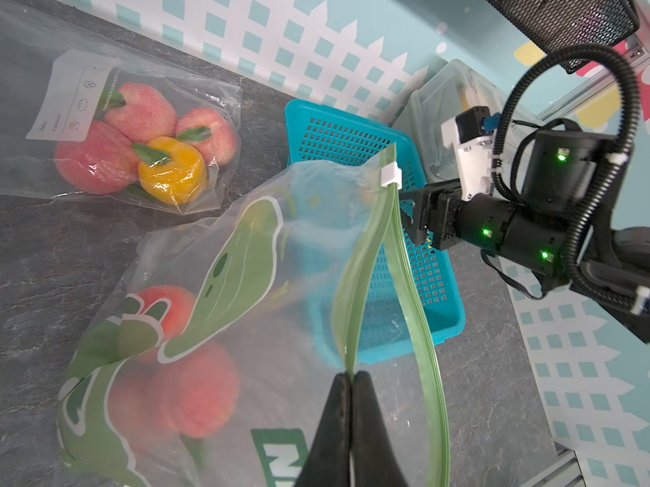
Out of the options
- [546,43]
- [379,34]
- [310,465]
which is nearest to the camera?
[310,465]

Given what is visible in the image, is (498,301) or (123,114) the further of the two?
(498,301)

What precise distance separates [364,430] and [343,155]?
0.48 metres

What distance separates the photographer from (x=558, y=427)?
0.61 meters

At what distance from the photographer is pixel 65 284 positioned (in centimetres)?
31.0

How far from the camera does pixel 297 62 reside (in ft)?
1.77

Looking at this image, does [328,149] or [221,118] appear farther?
[328,149]

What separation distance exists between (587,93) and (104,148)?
36.94 inches

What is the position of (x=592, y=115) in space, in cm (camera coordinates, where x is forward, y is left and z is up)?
(58.8, -64.5, 28.8)

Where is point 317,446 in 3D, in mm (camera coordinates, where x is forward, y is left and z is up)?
(67, 1, -45)

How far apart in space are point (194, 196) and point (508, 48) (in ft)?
2.18

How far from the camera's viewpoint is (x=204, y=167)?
0.36m

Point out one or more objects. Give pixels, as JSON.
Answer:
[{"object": "clear zip-top bag", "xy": [253, 295]}, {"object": "white slider", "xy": [391, 175]}]

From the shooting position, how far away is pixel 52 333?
29.4 cm

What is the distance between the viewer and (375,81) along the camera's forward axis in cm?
58.5

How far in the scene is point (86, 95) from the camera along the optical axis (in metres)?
0.32

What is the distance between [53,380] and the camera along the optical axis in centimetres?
28.3
